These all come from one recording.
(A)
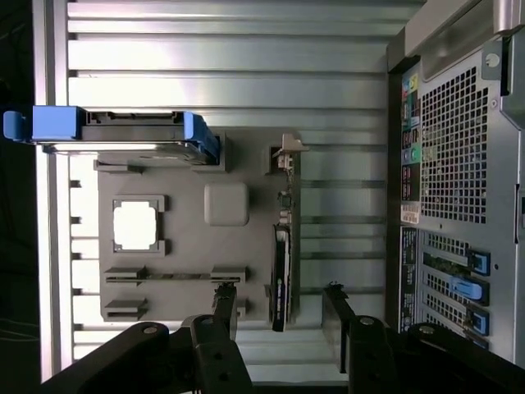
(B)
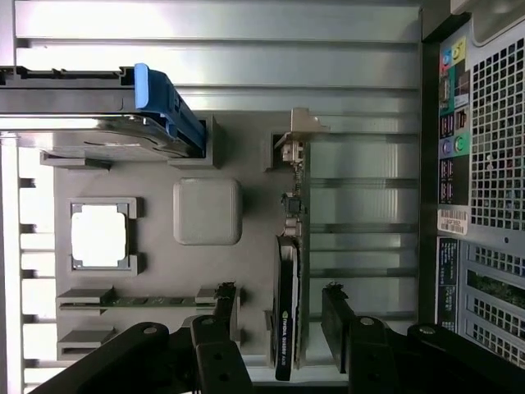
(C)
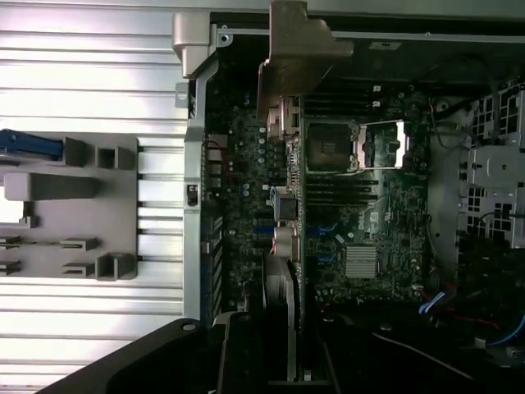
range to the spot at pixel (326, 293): 45.3 cm
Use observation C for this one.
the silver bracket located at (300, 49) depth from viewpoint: 9.7 cm
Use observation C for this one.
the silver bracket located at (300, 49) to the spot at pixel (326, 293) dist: 40.5 cm
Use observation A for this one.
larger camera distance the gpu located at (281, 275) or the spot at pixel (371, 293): the spot at pixel (371, 293)
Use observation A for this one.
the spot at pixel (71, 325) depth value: 35.7 cm
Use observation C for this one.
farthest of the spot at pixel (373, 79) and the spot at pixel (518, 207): the spot at pixel (373, 79)
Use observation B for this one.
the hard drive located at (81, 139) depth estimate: 15.3 cm
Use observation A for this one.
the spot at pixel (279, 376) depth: 36.3 cm
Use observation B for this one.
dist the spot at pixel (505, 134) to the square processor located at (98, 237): 29.7 cm
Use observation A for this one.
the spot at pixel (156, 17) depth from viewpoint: 34.8 cm
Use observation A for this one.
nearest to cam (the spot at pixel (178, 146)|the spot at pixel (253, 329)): the spot at pixel (178, 146)
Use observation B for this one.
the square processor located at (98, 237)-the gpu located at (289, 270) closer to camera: the gpu
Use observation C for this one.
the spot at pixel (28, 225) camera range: 45.0 cm
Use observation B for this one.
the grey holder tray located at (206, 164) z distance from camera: 23.6 cm
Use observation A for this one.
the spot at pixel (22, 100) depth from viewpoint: 116.5 cm
